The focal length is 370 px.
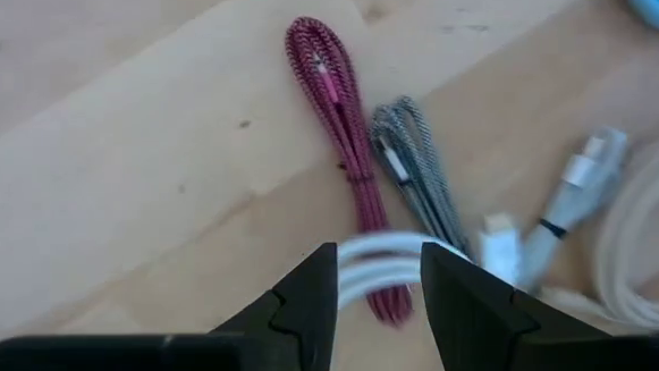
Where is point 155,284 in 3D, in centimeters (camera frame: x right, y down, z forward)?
(-9.3, 5.3, 19.9)

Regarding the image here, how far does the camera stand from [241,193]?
0.198 meters

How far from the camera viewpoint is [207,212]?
19.7 centimetres

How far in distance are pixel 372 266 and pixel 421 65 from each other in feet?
0.364

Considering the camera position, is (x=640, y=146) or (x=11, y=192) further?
(x=640, y=146)

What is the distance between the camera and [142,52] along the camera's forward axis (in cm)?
18.2

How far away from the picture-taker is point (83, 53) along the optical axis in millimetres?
179

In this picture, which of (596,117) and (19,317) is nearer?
(19,317)

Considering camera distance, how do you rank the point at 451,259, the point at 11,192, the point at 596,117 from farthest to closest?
the point at 596,117 > the point at 11,192 > the point at 451,259

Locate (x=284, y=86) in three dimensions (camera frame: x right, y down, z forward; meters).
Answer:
(-0.023, -0.051, 0.192)

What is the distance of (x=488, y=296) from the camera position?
0.229ft

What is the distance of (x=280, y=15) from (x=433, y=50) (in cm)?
8.3

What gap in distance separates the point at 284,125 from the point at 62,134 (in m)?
0.107

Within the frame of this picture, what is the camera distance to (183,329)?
0.204 m

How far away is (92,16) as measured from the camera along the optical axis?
0.583ft

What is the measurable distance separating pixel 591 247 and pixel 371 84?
168 millimetres

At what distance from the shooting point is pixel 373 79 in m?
0.197
